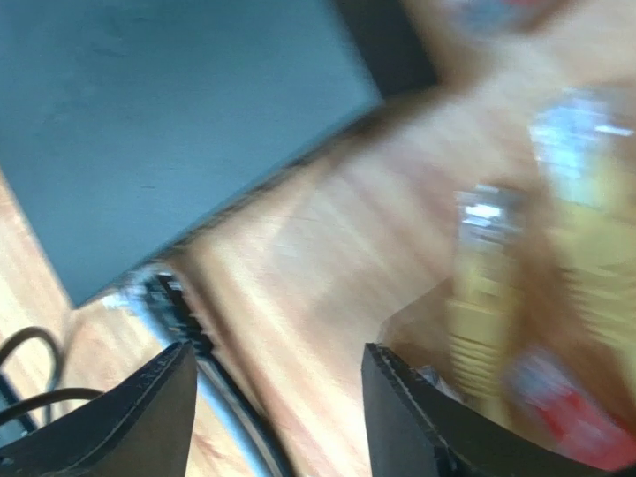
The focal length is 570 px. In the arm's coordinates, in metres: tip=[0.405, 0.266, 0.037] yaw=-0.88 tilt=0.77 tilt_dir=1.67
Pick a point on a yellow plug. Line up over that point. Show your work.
Yellow plug: at (610, 232)
Going straight down, the gripper lands at: (322, 323)
Gap right in the picture: about 0.066 m
Gap up in the picture: about 0.045 m
Picture right, in the arm's axes = (cos(yaw), sin(yaw)) = (cos(-0.88), sin(-0.88)) = (0.637, -0.771)
Picture up, in the arm's axes = (-sin(yaw), cos(yaw)) = (0.771, 0.637)
Move = gap right * picture right + gap up * picture up = 0.066 * (0.637, -0.771) + 0.045 * (0.771, 0.637) = (0.077, -0.022) m
Goal = tip + move = (0.405, 0.266) + (0.077, -0.022) = (0.482, 0.244) m
Length of the move = sqrt(0.077^2 + (-0.022)^2) = 0.080 m
Lined up before the move (within 0.02 m)? 0.080 >= 0.02, so no
